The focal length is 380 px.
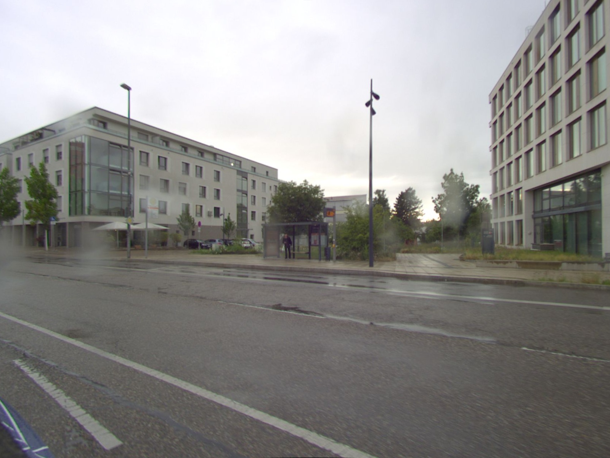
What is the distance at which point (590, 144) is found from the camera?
2525 centimetres

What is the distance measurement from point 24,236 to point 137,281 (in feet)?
162

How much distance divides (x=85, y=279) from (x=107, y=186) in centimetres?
3454

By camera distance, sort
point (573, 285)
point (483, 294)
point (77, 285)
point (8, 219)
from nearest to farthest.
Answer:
point (483, 294), point (573, 285), point (77, 285), point (8, 219)

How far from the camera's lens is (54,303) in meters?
8.87

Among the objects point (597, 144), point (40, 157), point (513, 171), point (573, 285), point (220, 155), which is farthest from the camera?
point (220, 155)

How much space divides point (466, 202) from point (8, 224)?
176 ft

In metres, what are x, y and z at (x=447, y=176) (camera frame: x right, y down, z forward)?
(15.83, -5.66, 41.89)

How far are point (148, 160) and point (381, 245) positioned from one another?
37385 millimetres

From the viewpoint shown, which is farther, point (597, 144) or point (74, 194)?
point (74, 194)

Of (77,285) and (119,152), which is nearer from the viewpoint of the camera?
(77,285)

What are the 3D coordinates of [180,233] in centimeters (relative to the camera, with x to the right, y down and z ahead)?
(-1659, 55, 5095)

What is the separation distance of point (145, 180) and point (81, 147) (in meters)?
9.09

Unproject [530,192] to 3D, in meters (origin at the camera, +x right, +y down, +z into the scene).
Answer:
(22.52, -3.50, 37.65)

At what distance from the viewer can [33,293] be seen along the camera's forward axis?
10862 millimetres

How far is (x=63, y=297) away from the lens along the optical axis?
9947mm

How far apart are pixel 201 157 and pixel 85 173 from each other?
2347cm

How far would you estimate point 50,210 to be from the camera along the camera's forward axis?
3825 centimetres

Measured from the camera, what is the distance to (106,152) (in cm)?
4791

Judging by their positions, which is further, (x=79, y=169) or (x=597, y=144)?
(x=79, y=169)

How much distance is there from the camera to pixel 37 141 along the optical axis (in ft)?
175

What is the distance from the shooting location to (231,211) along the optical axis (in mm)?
68026

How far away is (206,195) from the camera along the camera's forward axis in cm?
6169
